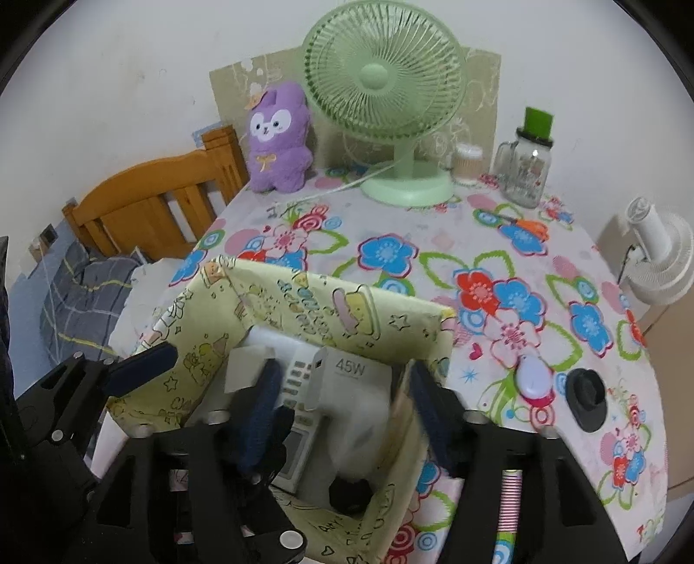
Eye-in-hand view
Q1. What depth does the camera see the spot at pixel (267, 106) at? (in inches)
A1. 15.7 inches.

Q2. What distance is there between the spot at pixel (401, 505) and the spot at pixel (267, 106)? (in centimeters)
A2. 57.6 centimeters.

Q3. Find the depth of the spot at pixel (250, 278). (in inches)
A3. 8.0 inches.

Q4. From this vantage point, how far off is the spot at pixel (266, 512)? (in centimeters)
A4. 6.6 centimeters.

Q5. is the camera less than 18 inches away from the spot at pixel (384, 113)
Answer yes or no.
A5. Yes.

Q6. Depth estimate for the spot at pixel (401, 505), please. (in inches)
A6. 3.4 inches.

